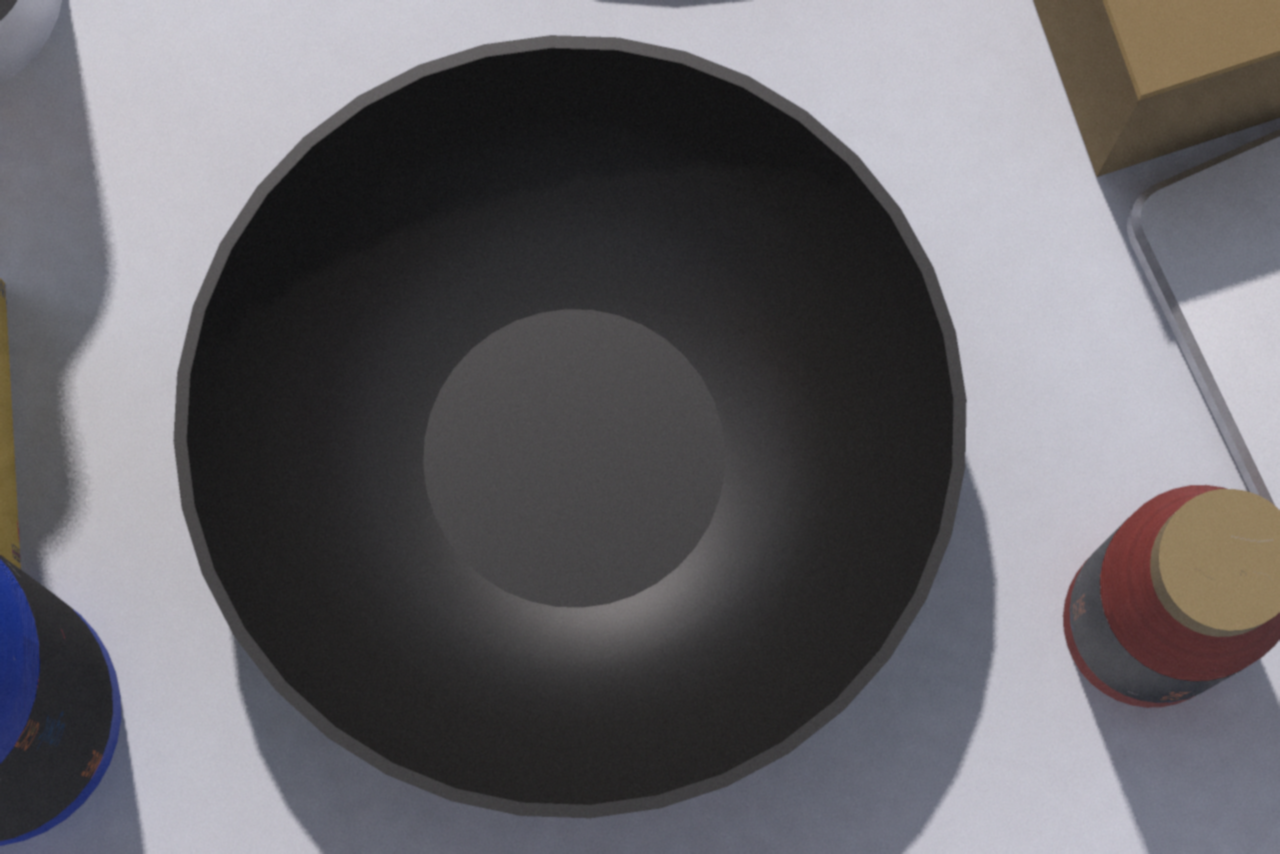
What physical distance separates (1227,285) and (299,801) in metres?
0.26

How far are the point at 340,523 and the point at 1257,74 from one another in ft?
0.79

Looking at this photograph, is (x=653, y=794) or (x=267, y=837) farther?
(x=267, y=837)

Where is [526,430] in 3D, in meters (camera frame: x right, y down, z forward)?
(-0.028, 0.001, 0.889)

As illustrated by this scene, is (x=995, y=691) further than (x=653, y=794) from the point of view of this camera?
Yes

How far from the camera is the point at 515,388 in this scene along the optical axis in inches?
35.07

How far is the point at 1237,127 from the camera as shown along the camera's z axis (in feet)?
2.95

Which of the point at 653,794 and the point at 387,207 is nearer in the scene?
the point at 653,794

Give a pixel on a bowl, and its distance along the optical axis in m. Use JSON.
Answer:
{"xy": [570, 426], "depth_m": 0.889}

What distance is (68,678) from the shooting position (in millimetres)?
799

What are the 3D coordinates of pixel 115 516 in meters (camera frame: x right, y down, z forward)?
(-0.128, 0.022, 0.890)

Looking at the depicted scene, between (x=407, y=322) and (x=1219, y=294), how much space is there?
0.20m

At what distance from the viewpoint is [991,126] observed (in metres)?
0.91

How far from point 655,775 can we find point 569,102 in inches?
6.33

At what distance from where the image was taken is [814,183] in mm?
858

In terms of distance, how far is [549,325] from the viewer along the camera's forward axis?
89.3 centimetres

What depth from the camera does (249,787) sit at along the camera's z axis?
0.88 metres

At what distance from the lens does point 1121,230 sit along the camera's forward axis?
901mm
